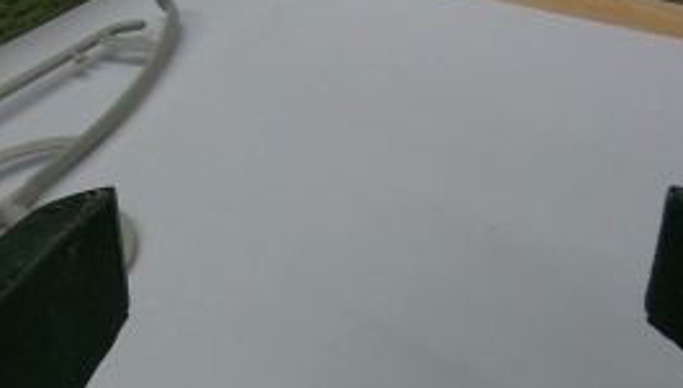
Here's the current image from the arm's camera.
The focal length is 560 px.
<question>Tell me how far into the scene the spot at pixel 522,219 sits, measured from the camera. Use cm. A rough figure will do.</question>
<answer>27</answer>
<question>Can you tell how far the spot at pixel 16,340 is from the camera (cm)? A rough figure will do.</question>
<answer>7</answer>
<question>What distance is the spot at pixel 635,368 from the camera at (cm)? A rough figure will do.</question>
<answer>22</answer>
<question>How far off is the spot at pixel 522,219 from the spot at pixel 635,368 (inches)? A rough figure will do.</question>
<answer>3</answer>
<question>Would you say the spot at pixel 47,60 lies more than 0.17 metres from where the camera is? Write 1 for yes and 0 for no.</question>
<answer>1</answer>
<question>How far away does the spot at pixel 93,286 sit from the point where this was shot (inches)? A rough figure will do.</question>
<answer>3</answer>
